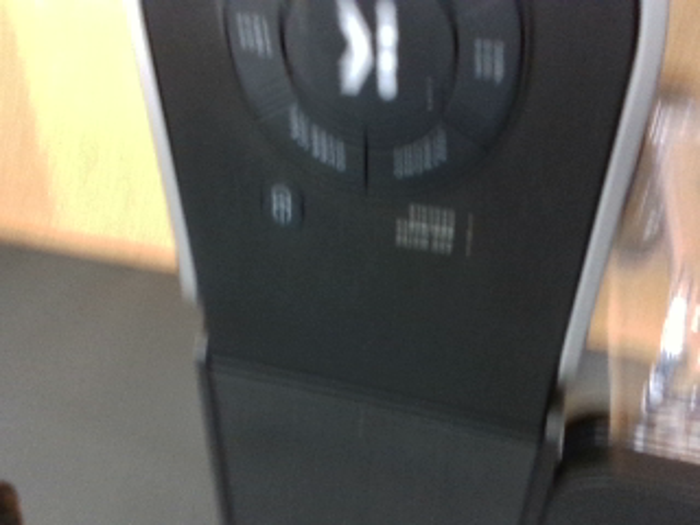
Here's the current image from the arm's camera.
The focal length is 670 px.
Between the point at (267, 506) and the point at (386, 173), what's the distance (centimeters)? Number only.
16.2

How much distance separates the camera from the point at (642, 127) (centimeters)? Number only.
14.3

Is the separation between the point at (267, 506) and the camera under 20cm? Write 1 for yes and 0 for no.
0

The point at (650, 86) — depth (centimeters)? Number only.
13.7

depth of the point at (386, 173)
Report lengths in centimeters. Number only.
16.3

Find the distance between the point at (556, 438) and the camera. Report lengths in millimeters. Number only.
202

